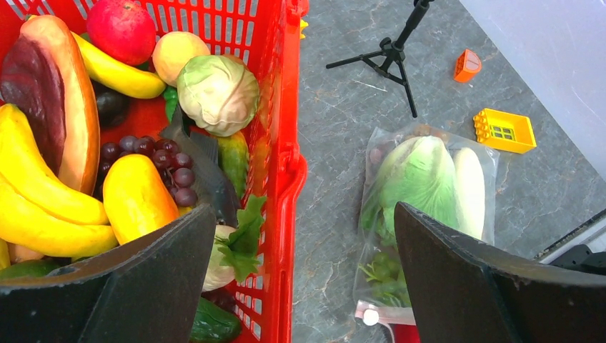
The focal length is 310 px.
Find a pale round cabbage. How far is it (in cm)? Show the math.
Position in the image: (217, 85)
Edges: (179, 75), (255, 113)
Apparent size = √((255 - 179)² + (113 - 75)²) = 85 px
True size ≈ 9.4 cm
Distance from the camera = focal length × true size / apparent size = 310 × 9.4 / 85 = 34.3 cm
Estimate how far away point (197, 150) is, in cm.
36.7
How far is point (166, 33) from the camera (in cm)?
43.6
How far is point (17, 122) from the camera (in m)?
0.281
